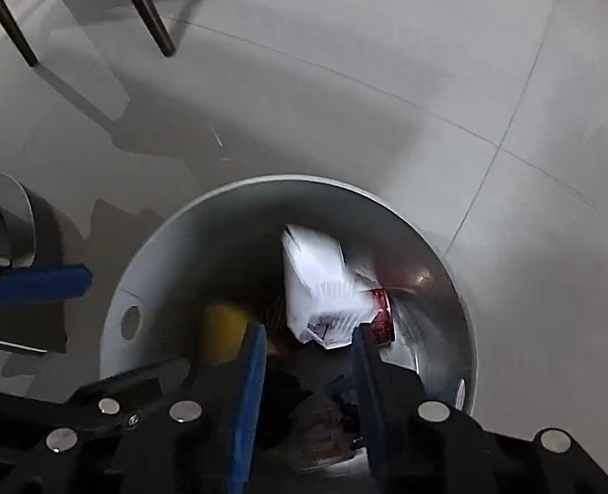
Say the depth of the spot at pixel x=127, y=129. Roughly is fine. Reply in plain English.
The depth is 64 cm.

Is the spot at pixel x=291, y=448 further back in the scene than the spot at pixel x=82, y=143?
No

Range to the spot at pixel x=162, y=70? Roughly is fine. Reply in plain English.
Around 67 cm.

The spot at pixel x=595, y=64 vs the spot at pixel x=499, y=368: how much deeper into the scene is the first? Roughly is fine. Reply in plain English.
I'd say 12 cm.

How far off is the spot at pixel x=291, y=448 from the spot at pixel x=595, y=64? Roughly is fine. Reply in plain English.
Around 78 cm, point to point.

